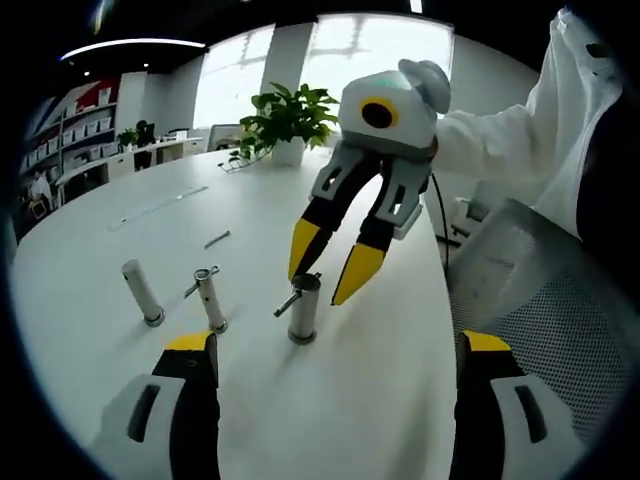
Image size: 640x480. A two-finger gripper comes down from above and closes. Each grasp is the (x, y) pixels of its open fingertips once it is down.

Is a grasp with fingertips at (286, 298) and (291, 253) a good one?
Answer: No

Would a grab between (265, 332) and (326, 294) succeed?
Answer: Yes

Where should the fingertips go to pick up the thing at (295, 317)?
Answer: [[288, 288], [324, 335]]

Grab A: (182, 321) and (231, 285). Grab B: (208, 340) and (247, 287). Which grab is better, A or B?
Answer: A

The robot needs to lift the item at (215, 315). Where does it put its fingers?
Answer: [[196, 294], [225, 311]]

